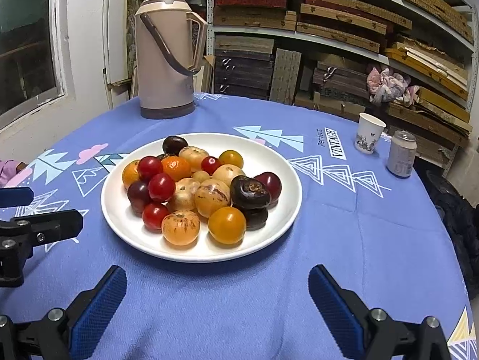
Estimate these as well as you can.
* **estimated width of the dark fruit seen at x=249, y=193:** 4.7 cm
* **3D dist the paper cup seen at x=370, y=127 to the beige thermos jug seen at x=168, y=63:** 49.1 cm
